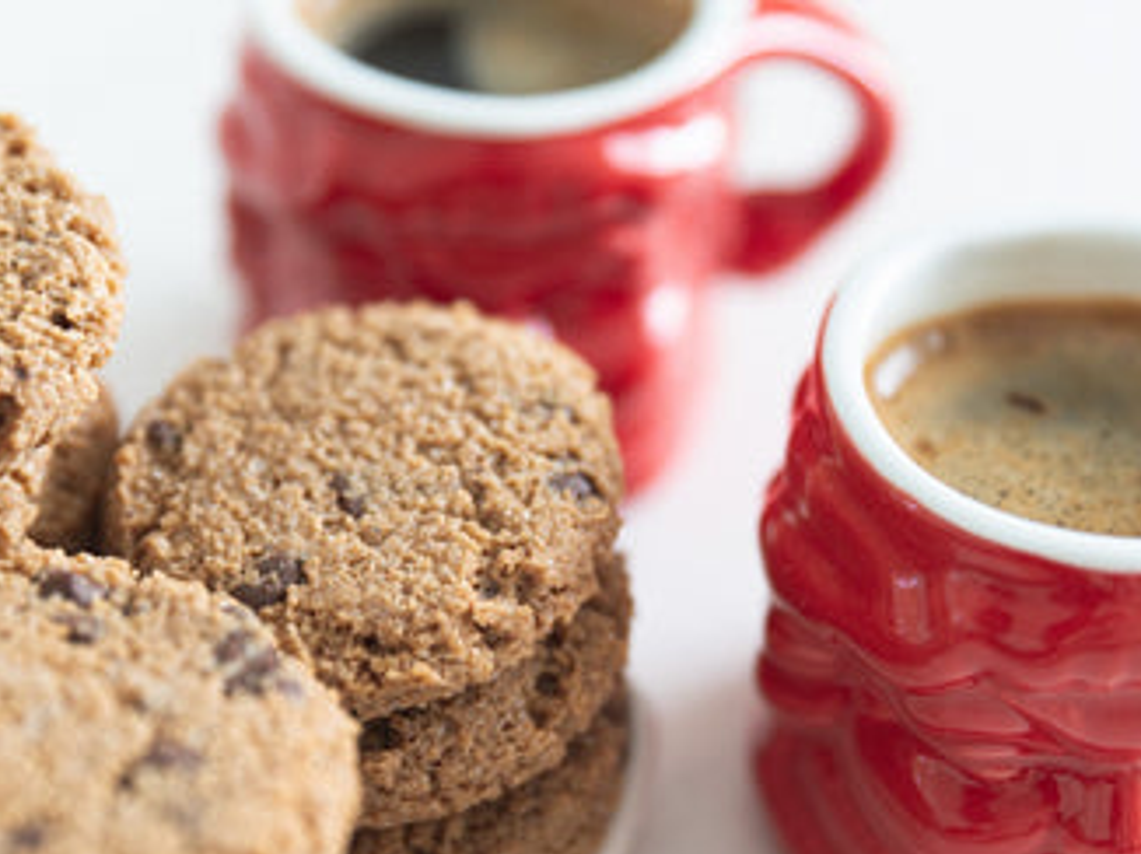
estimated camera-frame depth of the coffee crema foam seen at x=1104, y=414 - 34.5 centimeters
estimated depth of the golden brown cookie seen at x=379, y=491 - 32.0 centimeters
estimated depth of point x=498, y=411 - 32.9 centimeters
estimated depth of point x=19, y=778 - 27.6 centimeters
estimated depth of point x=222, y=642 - 29.2 centimeters
